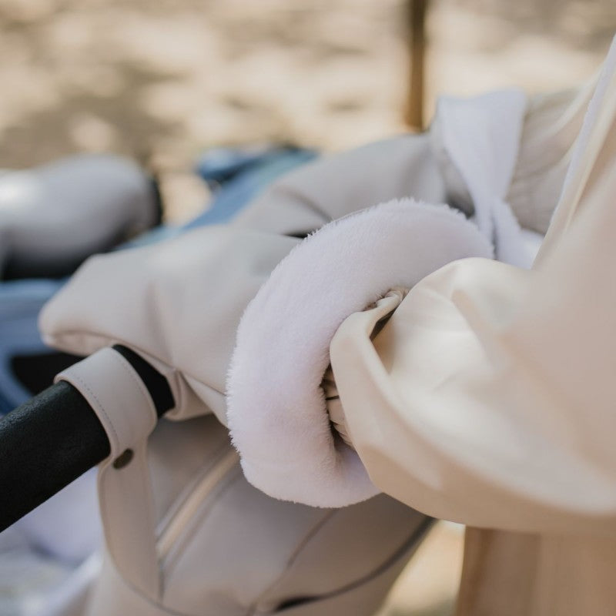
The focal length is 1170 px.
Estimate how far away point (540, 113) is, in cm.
79.5
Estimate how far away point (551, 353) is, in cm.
54.4
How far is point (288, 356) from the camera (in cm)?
62.4
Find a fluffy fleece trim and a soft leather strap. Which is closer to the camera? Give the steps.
Fluffy fleece trim: pixel (306, 338), depth ≈ 61.8 cm
Soft leather strap: pixel (122, 461), depth ≈ 69.3 cm
Comparison: 61.8 < 69.3
Closer to the camera: fluffy fleece trim
